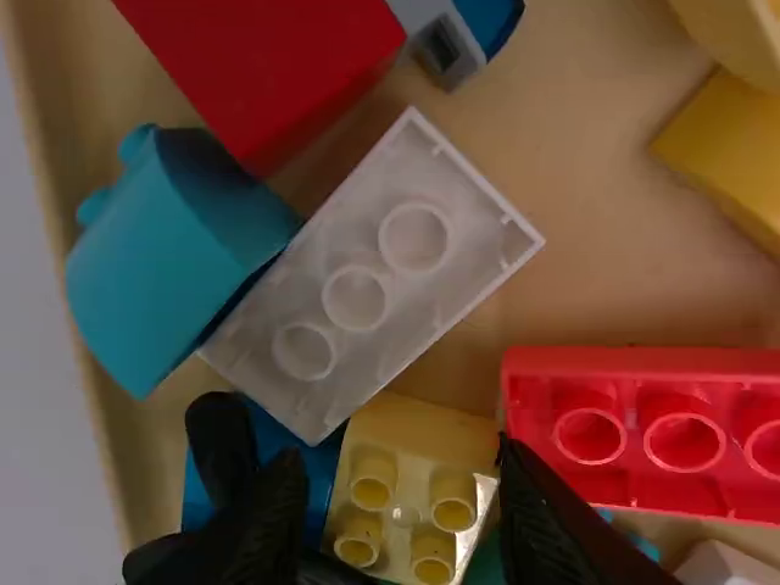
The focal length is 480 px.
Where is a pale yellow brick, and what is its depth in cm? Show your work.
Location: (414, 445)
Edge pixels: (337, 473), (488, 513)
Span in the image = sqrt((488 - 337)^2 + (513 - 473)^2) = 156 px
True span: about 3.1 cm
Depth = focal length * true span / span in the image = 480 * 3.1 / 156 = 9.5 cm
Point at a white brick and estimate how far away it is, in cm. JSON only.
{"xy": [372, 274], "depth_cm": 8.5}
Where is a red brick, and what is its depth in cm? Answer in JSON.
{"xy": [646, 427], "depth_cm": 8.8}
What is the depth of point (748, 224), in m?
0.080
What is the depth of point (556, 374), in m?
0.090
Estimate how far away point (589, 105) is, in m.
0.084
